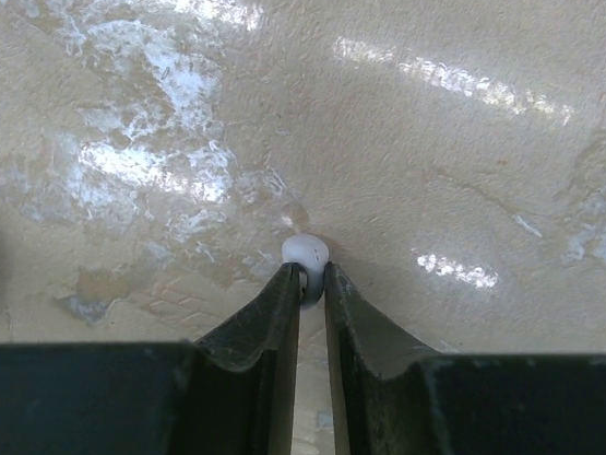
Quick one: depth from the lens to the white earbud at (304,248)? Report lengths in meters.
around 0.154 meters
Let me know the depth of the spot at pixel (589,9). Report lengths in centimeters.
around 12.7 centimeters
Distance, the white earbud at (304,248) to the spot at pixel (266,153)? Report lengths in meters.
around 0.036 meters
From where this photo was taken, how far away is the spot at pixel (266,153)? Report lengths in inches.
around 6.0 inches
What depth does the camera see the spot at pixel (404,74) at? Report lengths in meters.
around 0.140 meters
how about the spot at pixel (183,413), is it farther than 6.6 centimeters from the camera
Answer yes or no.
no
